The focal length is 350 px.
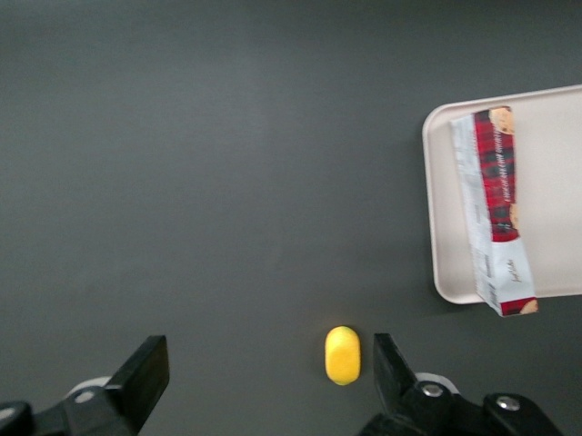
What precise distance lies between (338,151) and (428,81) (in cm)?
14.1

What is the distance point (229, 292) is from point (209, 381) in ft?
0.473

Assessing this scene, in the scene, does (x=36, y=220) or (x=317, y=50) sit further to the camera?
(x=36, y=220)

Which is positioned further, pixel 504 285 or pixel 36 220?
pixel 36 220

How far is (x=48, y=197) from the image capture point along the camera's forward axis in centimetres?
51.0

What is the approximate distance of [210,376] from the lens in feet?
1.732

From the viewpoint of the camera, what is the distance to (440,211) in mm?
465

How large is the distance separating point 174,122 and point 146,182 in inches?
3.64

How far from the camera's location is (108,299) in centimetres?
52.5

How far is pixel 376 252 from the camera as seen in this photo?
1.579 ft

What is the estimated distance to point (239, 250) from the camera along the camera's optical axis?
0.496 metres

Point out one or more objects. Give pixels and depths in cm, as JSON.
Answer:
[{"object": "tray", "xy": [554, 183], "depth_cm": 44.9}]

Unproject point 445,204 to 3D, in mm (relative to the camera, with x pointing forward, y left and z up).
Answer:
(463, -200, 24)

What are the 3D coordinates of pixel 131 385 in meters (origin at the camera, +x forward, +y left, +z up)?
(0.116, 0.054, -0.054)

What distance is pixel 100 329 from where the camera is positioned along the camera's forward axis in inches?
20.99

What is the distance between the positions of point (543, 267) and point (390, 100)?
299 millimetres

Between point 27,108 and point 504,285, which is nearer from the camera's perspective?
point 504,285

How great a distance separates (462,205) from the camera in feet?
1.518
